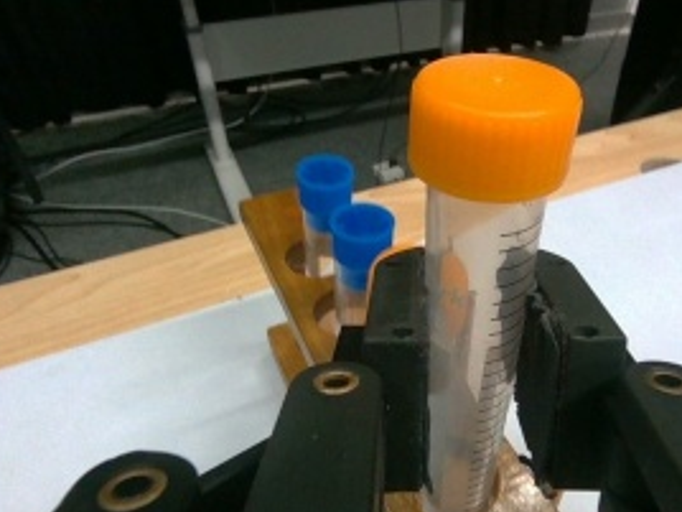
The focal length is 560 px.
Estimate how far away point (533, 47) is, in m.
2.40
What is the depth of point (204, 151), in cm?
168.8
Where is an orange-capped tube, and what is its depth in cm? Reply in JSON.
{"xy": [494, 103], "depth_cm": 6.1}
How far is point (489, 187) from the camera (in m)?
0.06
